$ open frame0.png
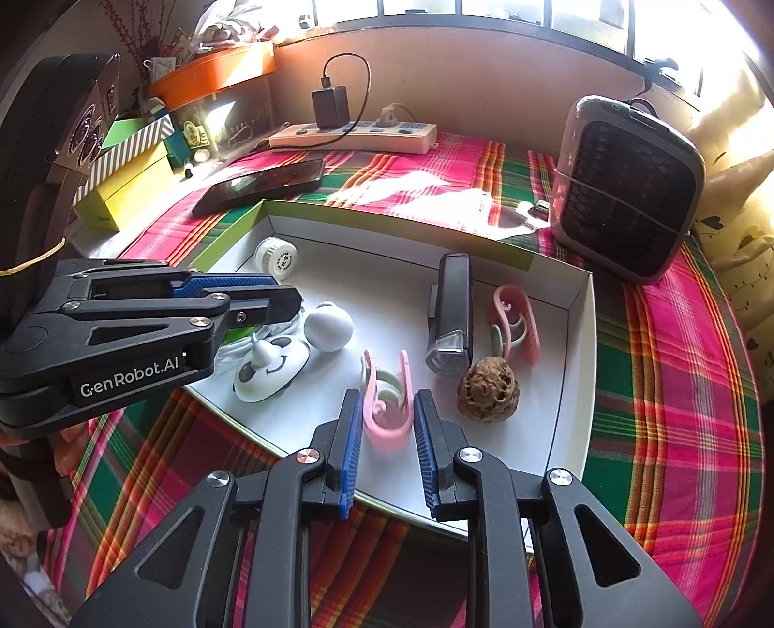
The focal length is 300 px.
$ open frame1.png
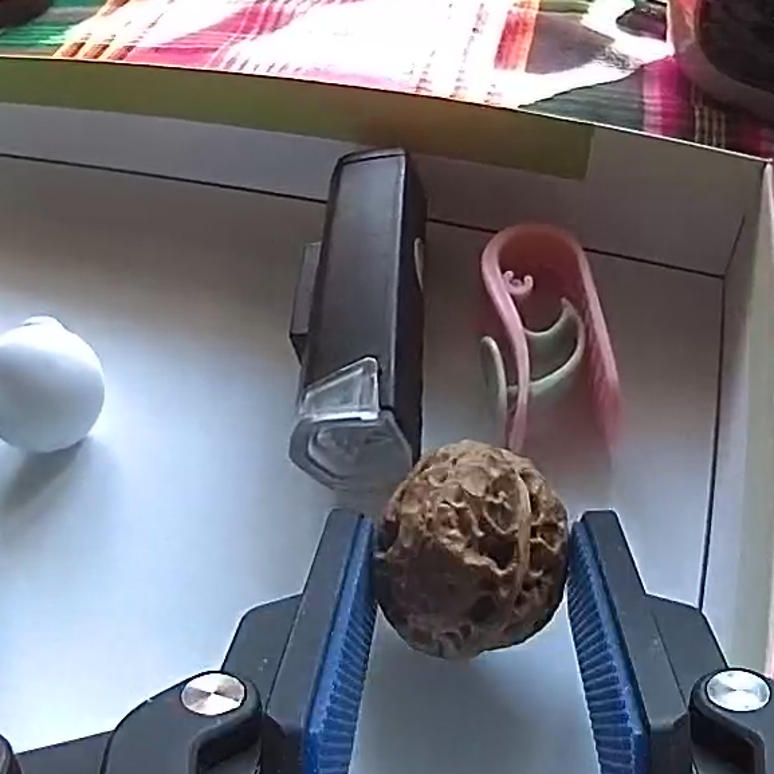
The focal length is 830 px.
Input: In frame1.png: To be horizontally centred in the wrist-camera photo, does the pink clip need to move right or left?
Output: left
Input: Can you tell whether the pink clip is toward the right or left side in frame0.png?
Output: right
